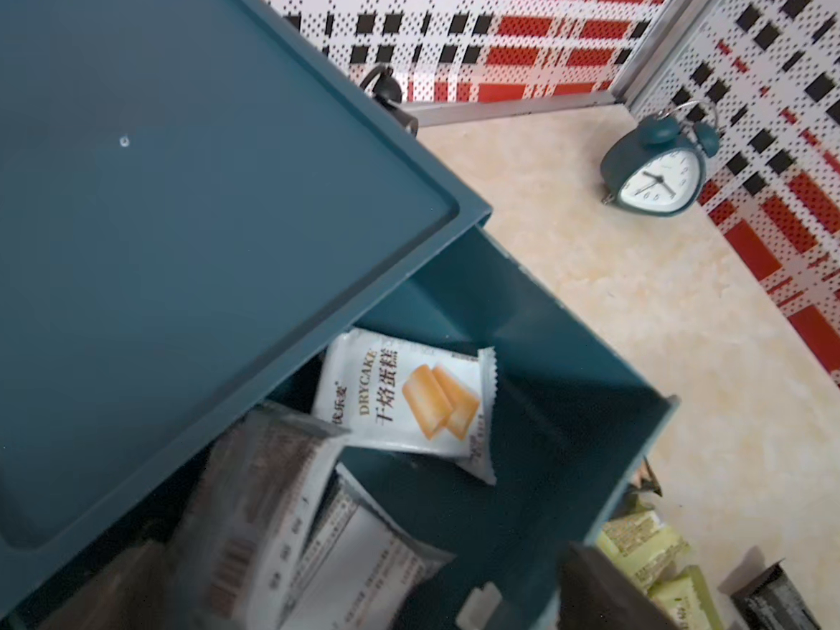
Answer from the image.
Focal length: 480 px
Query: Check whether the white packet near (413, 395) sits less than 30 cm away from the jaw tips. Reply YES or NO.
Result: YES
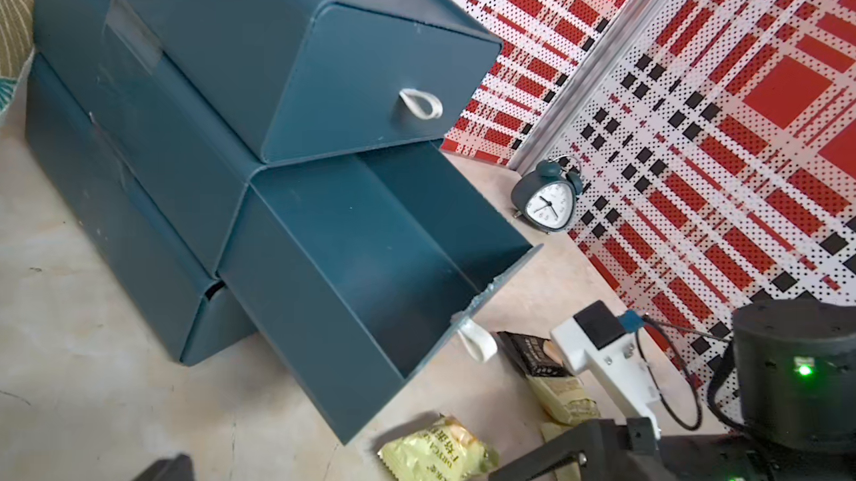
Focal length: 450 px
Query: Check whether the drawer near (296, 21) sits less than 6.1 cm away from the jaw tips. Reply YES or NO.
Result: NO
